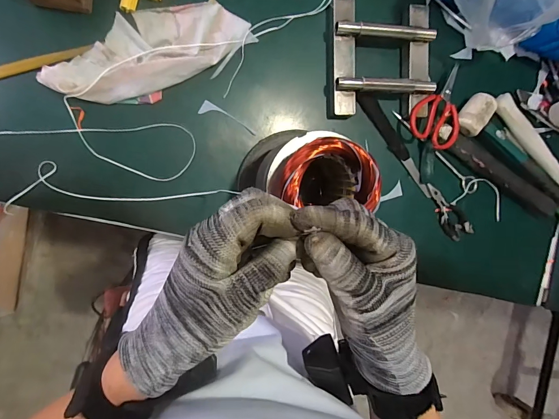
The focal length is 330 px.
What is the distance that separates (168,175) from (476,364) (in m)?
1.60

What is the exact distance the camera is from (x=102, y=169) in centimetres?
51.5

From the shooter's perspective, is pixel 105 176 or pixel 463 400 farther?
pixel 463 400

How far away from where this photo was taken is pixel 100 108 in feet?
1.62

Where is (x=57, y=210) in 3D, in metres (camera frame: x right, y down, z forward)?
(-0.356, 0.001, 0.514)

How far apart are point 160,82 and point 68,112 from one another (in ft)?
0.48

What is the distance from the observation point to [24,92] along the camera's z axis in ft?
1.53

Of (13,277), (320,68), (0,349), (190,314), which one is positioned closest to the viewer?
(190,314)

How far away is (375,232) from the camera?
220mm

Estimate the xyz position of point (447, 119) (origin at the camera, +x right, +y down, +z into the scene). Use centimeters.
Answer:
(30.0, -16.3, 61.0)

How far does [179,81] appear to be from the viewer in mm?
510

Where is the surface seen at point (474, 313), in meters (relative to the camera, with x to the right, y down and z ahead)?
(0.846, 0.448, 1.545)

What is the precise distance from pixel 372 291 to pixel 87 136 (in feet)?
1.58

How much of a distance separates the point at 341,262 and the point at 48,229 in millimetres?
1188

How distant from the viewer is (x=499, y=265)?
0.67 metres

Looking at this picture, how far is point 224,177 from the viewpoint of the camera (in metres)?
0.55

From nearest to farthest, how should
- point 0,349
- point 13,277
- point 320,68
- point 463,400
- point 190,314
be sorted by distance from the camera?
point 190,314, point 320,68, point 13,277, point 0,349, point 463,400

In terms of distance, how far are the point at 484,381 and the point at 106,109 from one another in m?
1.81

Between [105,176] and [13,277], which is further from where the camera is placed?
[13,277]

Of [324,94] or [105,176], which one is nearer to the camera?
[105,176]

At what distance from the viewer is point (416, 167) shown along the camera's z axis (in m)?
0.63

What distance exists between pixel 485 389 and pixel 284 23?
1.73m

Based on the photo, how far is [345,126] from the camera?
1.930 ft
